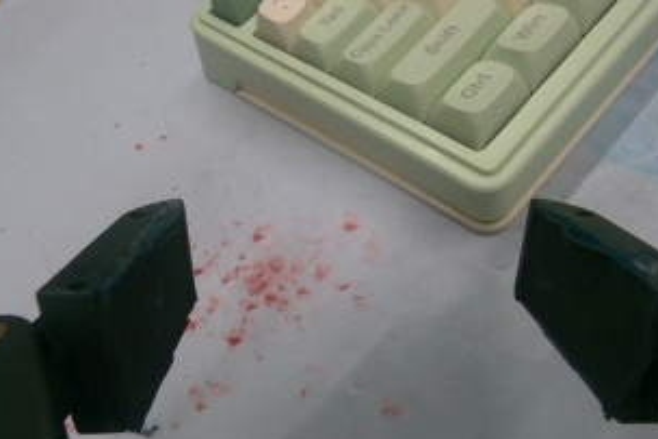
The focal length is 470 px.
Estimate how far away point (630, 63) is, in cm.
13.4
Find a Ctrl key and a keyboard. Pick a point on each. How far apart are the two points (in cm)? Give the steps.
Ctrl key: at (479, 104), depth ≈ 11.9 cm
Keyboard: at (453, 91), depth ≈ 12.4 cm
Difference across the image ≈ 0.7 cm
Depth difference = 12.4 - 11.9 = 0.5 cm
Total distance = sqrt(difference across the image^2 + depth difference^2) = sqrt(0.7^2 + 0.5^2) = 0.9 cm
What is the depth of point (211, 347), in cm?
14.6
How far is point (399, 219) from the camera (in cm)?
14.6
